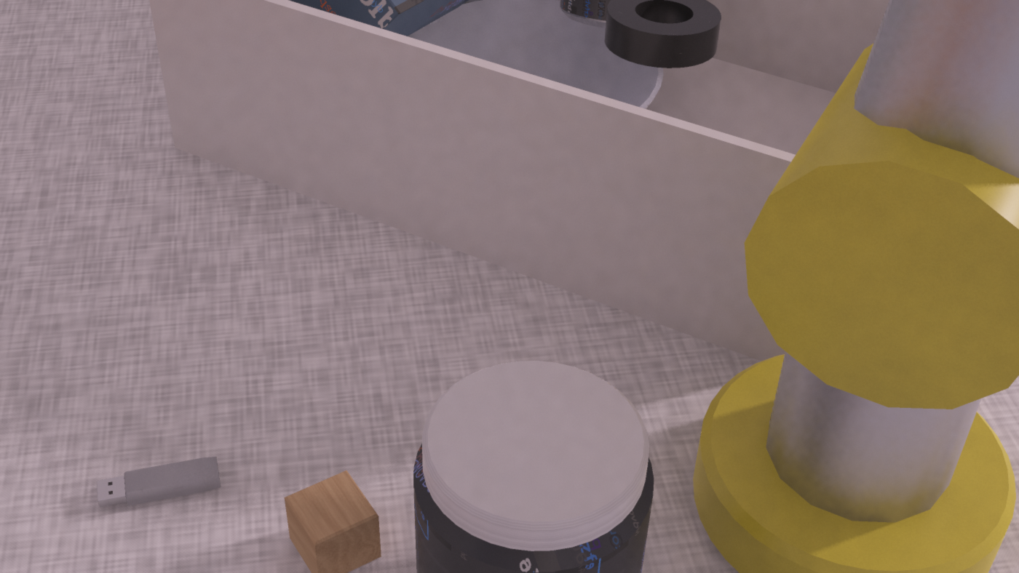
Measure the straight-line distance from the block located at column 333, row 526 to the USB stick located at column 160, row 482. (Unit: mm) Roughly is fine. It comes to 92 millimetres.
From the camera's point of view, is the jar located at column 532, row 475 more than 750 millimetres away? No
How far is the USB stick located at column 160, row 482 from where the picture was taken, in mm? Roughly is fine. 575 millimetres or so.
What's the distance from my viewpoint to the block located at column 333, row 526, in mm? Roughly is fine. I'd estimate 533 millimetres.
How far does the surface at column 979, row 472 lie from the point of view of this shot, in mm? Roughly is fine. Roughly 556 millimetres from the viewpoint.
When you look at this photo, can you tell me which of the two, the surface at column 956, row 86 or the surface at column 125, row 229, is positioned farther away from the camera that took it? The surface at column 125, row 229 lies farther out.
